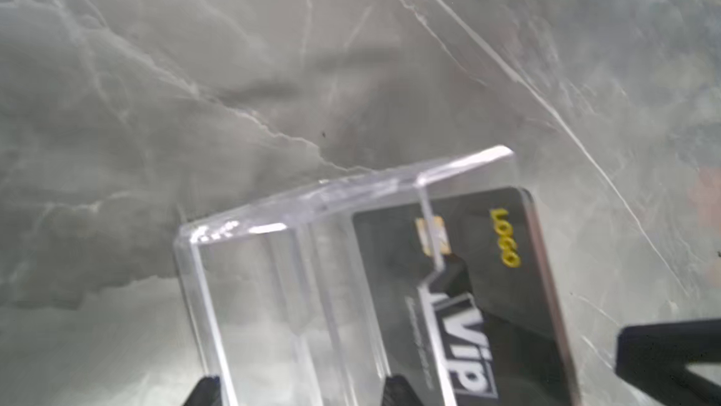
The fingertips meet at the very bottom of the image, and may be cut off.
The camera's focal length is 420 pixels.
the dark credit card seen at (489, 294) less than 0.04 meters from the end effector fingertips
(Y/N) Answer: N
